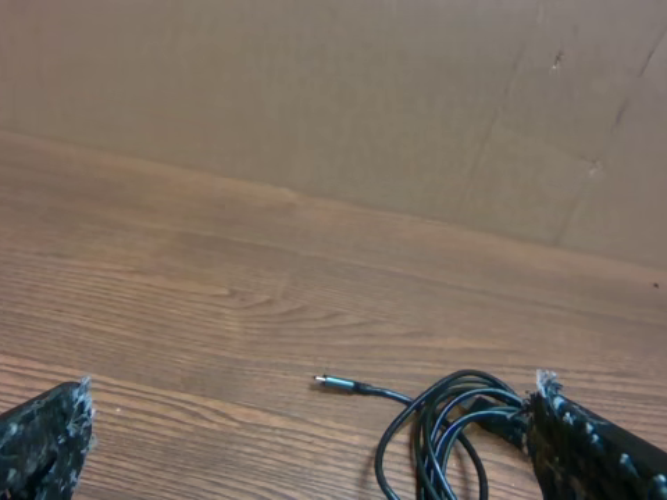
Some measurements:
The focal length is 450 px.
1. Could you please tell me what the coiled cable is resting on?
The coiled cable is resting on a brown surface with a wood-grain pattern.
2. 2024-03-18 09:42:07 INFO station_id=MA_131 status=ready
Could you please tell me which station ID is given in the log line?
MA_131
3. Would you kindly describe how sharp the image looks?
The image looks somewhat soft, with fine details slightly blurred.
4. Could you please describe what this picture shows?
A dark coiled cable lies on a brown wood-grain surface in front of a plain brown panel, with two dark, worn gripper fingertips at the lower edges.
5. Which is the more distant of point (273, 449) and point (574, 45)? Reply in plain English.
Point (574, 45), by depth.
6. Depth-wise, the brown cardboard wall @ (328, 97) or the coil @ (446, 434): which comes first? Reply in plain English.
Pretty sure it's the coil.
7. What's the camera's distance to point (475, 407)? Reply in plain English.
Estimated at 31.8 cm.
